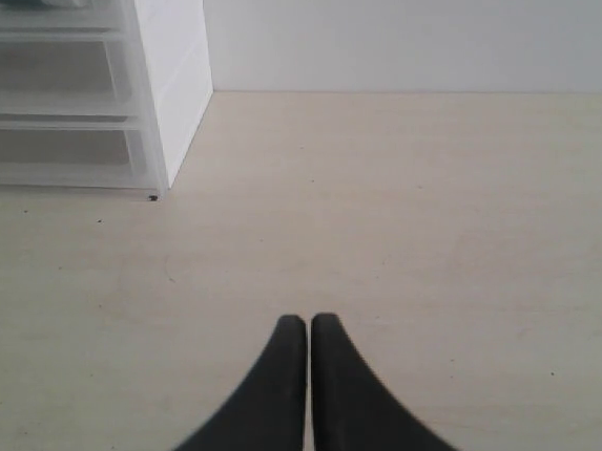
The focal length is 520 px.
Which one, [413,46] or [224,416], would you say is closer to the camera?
[224,416]

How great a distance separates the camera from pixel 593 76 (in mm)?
639

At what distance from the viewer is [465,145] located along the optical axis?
55.2cm

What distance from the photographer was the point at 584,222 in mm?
438

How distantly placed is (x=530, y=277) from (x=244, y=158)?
294mm

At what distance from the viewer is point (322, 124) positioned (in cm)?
59.8

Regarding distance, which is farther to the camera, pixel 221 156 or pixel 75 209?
pixel 221 156

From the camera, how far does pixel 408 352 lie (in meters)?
0.330

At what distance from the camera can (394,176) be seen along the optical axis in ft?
1.650

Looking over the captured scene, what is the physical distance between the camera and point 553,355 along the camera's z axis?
12.90 inches

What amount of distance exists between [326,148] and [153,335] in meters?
0.285

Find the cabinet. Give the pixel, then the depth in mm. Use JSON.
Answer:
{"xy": [172, 77], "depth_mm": 488}

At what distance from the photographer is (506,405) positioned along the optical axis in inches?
11.79

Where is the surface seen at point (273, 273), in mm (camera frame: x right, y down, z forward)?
(-21, 36, 393)

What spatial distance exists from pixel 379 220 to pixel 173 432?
23.8 cm

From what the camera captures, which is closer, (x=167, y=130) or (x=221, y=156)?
(x=167, y=130)

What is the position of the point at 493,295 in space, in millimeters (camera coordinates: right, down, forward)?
(138, 50, 371)

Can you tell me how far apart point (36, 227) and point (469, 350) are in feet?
1.173
